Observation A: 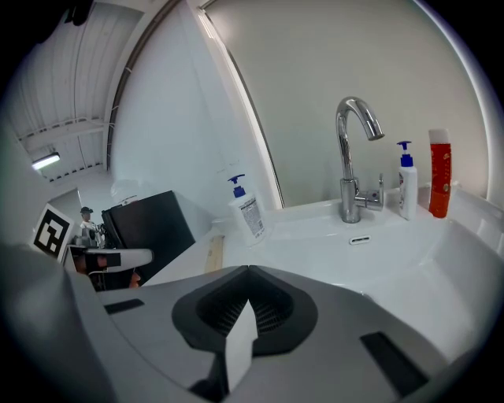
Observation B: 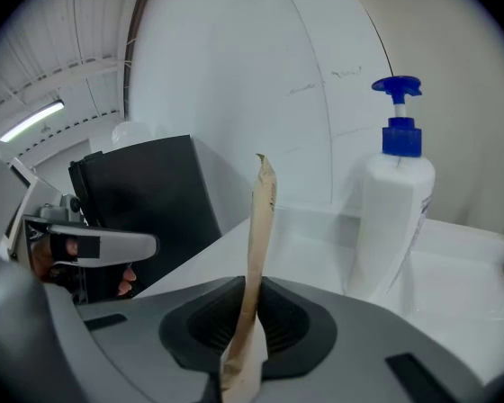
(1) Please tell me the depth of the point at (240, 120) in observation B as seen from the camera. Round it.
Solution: about 27 cm
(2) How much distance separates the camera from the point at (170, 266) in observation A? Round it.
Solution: about 31 cm
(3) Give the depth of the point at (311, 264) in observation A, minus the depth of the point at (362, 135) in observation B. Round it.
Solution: 6 cm
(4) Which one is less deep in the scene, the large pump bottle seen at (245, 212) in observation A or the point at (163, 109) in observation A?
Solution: the large pump bottle seen at (245, 212) in observation A
